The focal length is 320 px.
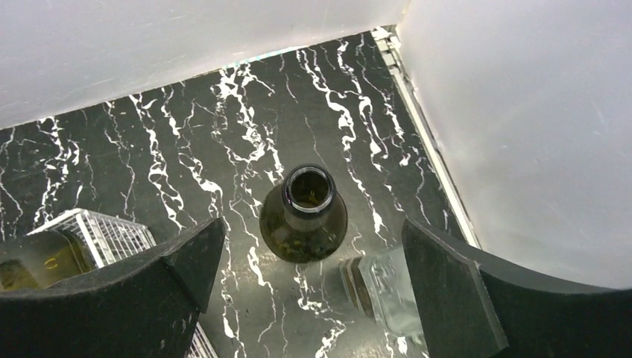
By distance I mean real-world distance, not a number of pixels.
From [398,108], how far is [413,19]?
143 millimetres

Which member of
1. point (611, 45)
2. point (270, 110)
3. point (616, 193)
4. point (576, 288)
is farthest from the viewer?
point (270, 110)

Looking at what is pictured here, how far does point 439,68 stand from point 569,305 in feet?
1.584

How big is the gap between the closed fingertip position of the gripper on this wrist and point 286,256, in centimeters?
12.5

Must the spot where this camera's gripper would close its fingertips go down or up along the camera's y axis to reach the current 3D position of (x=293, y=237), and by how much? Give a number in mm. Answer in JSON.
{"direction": "down", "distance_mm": 22}

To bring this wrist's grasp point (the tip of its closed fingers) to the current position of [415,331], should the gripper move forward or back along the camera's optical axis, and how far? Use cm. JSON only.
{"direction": "forward", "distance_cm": 10.4}

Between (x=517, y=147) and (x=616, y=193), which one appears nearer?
(x=616, y=193)

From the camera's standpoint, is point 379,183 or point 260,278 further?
point 379,183

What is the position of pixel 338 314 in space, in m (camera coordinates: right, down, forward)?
(0.029, 0.173, 0.423)

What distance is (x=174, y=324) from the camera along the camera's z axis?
0.318 feet

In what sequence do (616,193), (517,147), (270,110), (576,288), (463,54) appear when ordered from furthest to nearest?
(270,110) > (463,54) > (517,147) > (616,193) > (576,288)

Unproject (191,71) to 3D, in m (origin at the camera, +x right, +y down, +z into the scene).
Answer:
(-0.191, -0.169, 0.489)

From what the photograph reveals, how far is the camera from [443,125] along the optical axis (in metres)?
0.506

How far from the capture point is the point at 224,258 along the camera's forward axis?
430 mm

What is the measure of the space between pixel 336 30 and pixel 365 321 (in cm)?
44.0

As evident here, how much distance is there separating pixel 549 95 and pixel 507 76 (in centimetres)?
5.5

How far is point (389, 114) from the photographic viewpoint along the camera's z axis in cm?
49.9

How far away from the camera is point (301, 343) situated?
1.347 feet

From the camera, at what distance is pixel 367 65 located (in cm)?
51.9

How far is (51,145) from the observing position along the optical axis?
453mm

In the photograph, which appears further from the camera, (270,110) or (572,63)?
(270,110)

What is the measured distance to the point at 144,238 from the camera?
399mm

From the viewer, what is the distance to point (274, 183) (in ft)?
1.511

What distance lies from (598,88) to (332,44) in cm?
36.2

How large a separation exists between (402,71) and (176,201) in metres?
0.414

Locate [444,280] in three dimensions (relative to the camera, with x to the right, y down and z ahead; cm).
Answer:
(4.0, 3.1, 10.1)

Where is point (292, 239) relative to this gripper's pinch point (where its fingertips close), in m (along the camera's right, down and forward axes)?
(-0.016, 0.023, 0.092)
